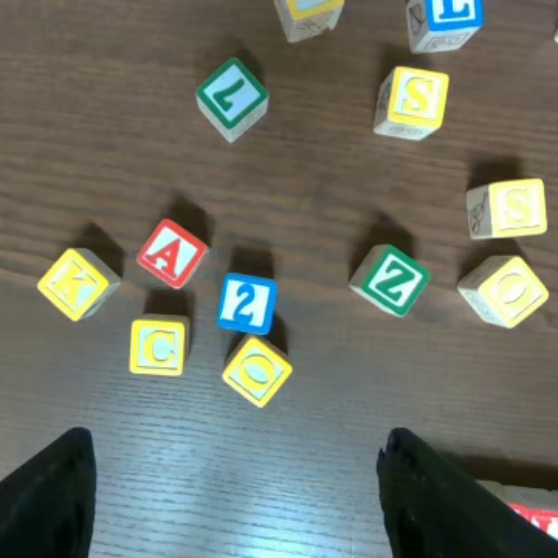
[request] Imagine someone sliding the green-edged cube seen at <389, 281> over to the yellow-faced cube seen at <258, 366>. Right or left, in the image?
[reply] Left
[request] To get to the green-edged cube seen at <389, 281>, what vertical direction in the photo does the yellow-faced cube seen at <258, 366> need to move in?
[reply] Up
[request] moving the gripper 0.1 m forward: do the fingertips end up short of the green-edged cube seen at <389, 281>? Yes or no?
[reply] Yes
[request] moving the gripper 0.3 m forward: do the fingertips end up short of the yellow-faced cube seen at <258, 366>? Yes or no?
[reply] No
